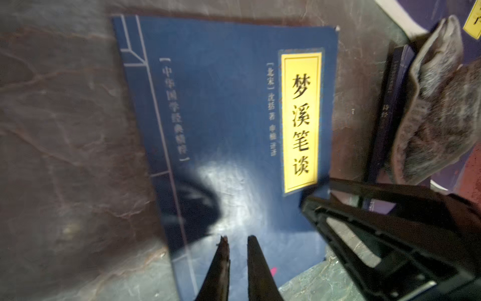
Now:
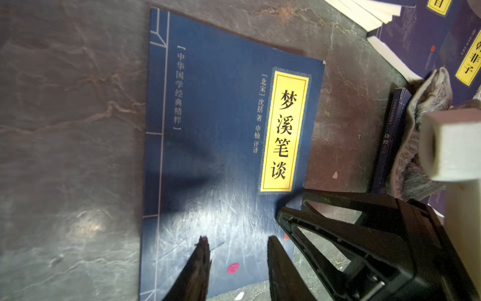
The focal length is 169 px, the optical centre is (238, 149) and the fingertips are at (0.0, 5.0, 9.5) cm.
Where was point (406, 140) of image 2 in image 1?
[409, 110]
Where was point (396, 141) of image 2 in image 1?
[396, 113]
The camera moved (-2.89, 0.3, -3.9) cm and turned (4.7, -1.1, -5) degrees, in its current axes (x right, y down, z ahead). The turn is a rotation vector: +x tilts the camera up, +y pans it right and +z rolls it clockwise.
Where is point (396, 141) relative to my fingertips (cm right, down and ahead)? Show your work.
Same point in image 1: (396, 113)
Lens distortion: small
Corrected for the turn = (396, 113) rotated by (-4.7, 1.1, 5) degrees = (402, 141)
Parallax in x = 402 - 396 = 6 px, too small to triangulate
Depth by eye: about 23.6 cm
Right of the camera = (x - centre x) * depth / focal length = (396 - 238) * 23.6 / 169 = 22.1 cm
Down from the camera = (y - centre y) * depth / focal length = (141 - 149) * 23.6 / 169 = -1.1 cm
Offset = (right, down, depth) - fingertips = (22.1, -1.1, 23.6) - (0.0, 5.0, 9.5) = (22.1, -6.1, 14.1) cm
Between the fingers? no
